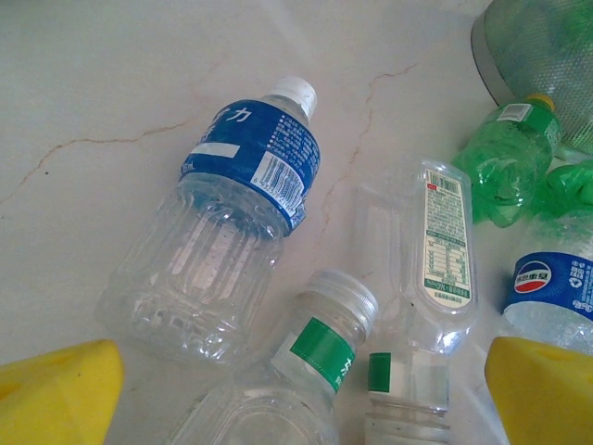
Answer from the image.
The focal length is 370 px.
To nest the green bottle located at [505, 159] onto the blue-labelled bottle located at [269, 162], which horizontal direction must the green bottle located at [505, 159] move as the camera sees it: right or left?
left
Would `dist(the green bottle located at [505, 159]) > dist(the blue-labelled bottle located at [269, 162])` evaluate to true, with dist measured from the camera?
yes
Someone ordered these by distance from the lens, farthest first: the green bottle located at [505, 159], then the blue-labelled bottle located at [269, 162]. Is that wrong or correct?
correct
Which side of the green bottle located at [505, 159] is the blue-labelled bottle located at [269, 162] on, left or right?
left
